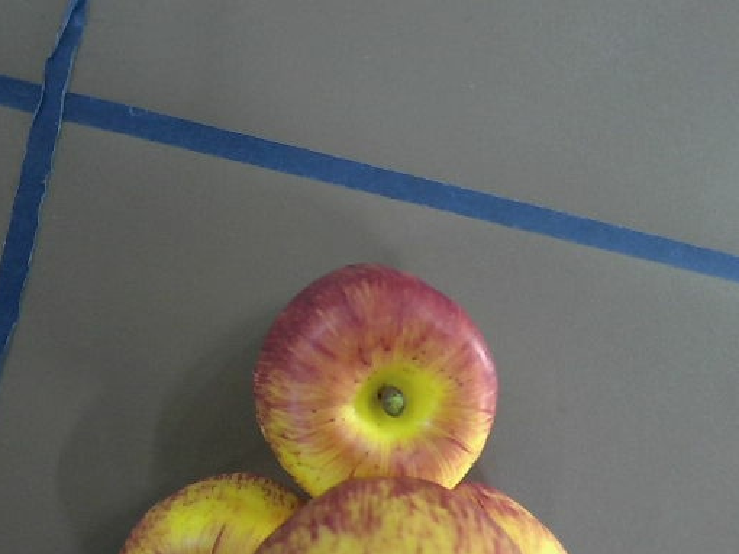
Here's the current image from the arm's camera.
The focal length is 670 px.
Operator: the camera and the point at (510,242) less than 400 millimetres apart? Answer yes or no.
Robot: Yes
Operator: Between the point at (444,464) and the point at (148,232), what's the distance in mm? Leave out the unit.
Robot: 121
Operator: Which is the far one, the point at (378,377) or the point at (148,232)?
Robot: point at (148,232)
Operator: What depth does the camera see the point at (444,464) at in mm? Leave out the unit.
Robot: 180
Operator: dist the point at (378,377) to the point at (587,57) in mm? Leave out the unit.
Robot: 147
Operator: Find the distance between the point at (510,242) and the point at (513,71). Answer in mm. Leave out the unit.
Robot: 61
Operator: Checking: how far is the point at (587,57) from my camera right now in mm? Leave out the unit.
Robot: 248
